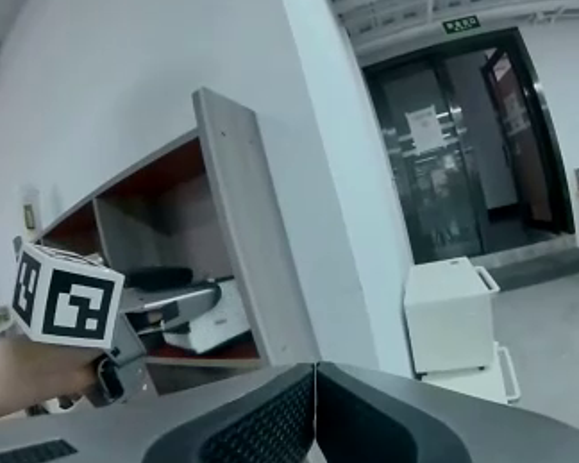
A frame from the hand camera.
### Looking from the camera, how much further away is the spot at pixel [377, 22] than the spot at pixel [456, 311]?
approx. 140.8 cm

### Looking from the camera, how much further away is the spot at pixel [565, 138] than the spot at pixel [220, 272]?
approx. 128.9 cm

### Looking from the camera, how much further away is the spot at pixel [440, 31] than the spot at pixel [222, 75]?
approx. 148.4 cm

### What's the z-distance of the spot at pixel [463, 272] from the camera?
approx. 84.6 cm

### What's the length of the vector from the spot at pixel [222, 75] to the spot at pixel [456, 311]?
approx. 82.9 cm

